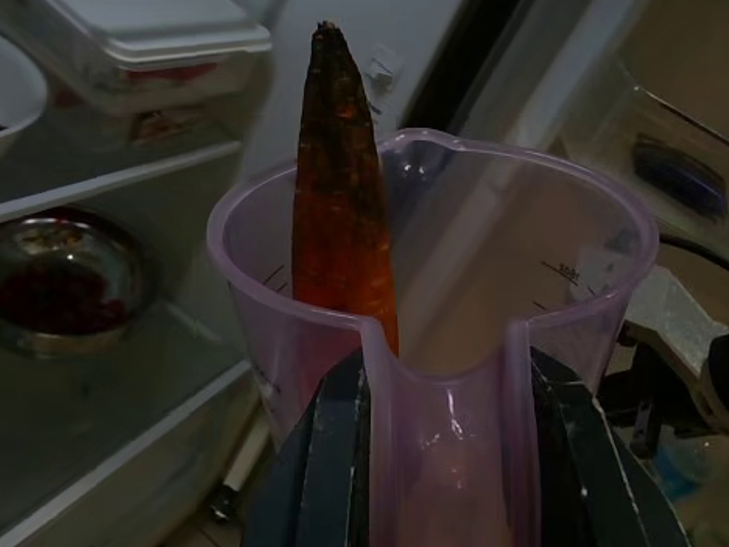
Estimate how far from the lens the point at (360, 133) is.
The point at (360, 133) sits about 5.0 inches away.
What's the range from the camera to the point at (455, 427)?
3.5 inches.
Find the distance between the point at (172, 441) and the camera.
Around 27.8 inches.
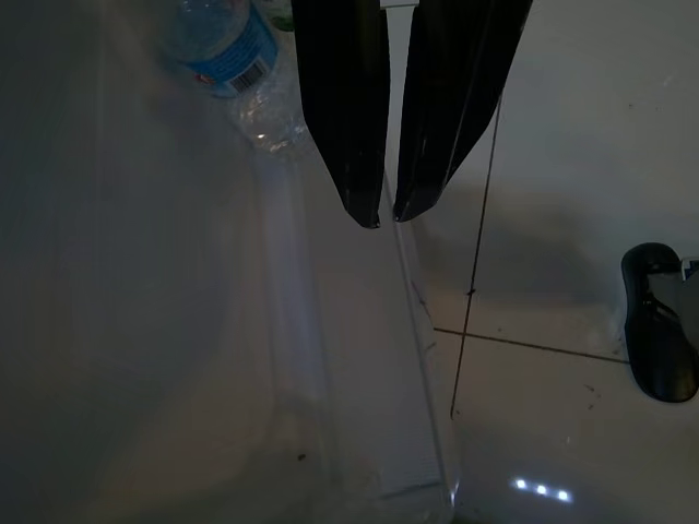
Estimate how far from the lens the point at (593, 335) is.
The point at (593, 335) sits about 23.2 inches away.
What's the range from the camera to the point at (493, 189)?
25.2 inches.
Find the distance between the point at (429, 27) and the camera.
Around 2.6 inches.
